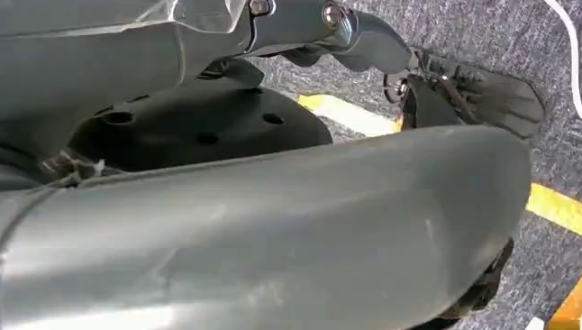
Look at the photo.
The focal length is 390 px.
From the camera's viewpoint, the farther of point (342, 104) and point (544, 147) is point (342, 104).
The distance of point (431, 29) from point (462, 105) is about 5.3 inches.
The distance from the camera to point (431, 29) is 22.9 inches.
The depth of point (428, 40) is 23.2 inches.
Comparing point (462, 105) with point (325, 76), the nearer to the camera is point (462, 105).
